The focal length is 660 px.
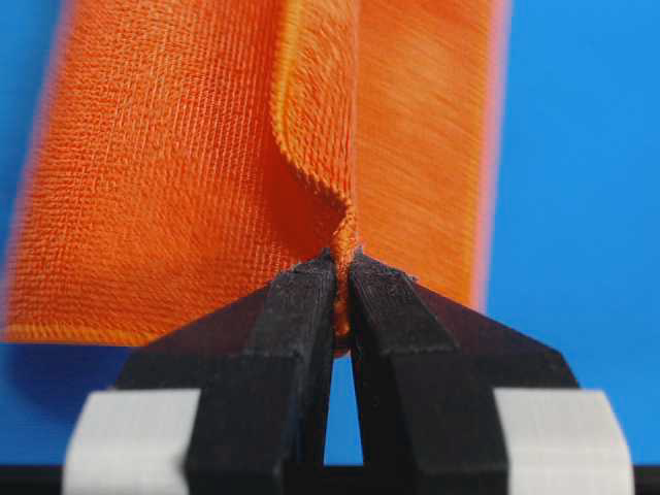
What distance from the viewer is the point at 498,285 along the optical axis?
0.24 metres

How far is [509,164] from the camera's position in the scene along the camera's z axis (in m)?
0.26

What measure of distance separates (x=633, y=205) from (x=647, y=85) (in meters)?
0.06

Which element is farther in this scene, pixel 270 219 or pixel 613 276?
pixel 613 276

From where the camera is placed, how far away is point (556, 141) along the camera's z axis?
0.26m

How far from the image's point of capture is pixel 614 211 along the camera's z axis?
0.26 m

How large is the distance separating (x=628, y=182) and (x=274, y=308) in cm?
21.5

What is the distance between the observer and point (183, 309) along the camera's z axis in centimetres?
18.6

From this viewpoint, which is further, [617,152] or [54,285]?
[617,152]

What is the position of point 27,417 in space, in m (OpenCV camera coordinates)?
(-0.088, 0.053, 0.198)

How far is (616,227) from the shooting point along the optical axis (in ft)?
0.85

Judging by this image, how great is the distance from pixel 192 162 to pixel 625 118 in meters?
0.19

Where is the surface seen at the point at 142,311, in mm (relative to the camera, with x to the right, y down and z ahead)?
(-50, 19, 185)

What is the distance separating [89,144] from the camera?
19.1 cm

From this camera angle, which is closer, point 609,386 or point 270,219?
point 270,219

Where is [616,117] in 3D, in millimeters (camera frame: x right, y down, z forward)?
(125, -53, 274)

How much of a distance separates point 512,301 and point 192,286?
121 mm

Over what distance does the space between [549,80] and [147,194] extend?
0.572 feet

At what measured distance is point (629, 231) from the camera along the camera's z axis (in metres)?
0.26

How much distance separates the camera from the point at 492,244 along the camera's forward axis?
245 mm

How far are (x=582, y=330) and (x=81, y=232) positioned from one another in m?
0.18
